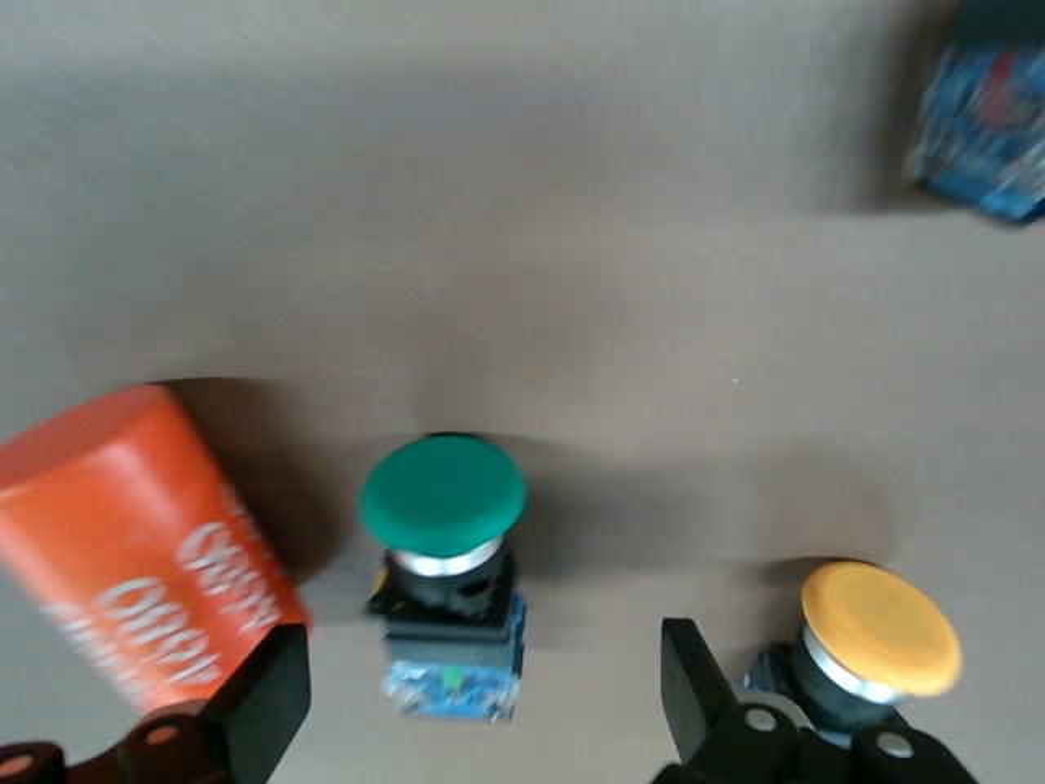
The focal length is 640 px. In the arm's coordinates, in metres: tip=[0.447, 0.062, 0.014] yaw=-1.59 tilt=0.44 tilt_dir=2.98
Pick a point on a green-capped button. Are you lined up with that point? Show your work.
Green-capped button: pixel (446, 564)
Going straight down, the gripper lands at: (487, 638)
Error right in the image ≈ -0.008 m
Error up in the image ≈ 0.030 m
Image right, in the arm's axes = (cos(yaw), sin(yaw)) = (cos(-1.59), sin(-1.59)) = (-0.019, -1.000)
Image up, in the arm's axes = (-sin(yaw), cos(yaw)) = (1.000, -0.019)
Move = error right × image right + error up × image up = -0.008 × (-0.019, -1.000) + 0.030 × (1.000, -0.019) = (0.030, 0.007) m
Goal = tip + move = (0.447, 0.062) + (0.030, 0.007) = (0.477, 0.069) m
Distance to move = √(0.030² + 0.007²) = 0.031 m
Lined up (within 0.02 m)? 0.031 ≥ 0.02, so no
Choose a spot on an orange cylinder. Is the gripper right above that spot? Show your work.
Orange cylinder: pixel (137, 549)
Going straight down, the gripper lands at: (487, 638)
Error right in the image ≈ -0.075 m
Error up in the image ≈ 0.039 m
Image right, in the arm's axes = (cos(yaw), sin(yaw)) = (cos(-1.59), sin(-1.59)) = (-0.019, -1.000)
Image up, in the arm's axes = (-sin(yaw), cos(yaw)) = (1.000, -0.019)
Move = error right × image right + error up × image up = -0.075 × (-0.019, -1.000) + 0.039 × (1.000, -0.019) = (0.040, 0.074) m
Goal = tip + move = (0.447, 0.062) + (0.040, 0.074) = (0.487, 0.136) m
Distance to move = √(0.040² + 0.074²) = 0.084 m
Lined up (within 0.02 m)? 0.084 ≥ 0.02, so no
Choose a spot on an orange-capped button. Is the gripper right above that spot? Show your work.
Orange-capped button: pixel (876, 639)
Going straight down, the gripper lands at: (487, 638)
Error right in the image ≈ 0.099 m
Error up in the image ≈ 0.002 m
Image right, in the arm's axes = (cos(yaw), sin(yaw)) = (cos(-1.59), sin(-1.59)) = (-0.019, -1.000)
Image up, in the arm's axes = (-sin(yaw), cos(yaw)) = (1.000, -0.019)
Move = error right × image right + error up × image up = 0.099 × (-0.019, -1.000) + 0.002 × (1.000, -0.019) = (0.000, -0.099) m
Goal = tip + move = (0.447, 0.062) + (0.000, -0.099) = (0.447, -0.037) m
Distance to move = √(0.000² + (-0.099)²) = 0.099 m
Lined up (within 0.02 m)? 0.099 ≥ 0.02, so no
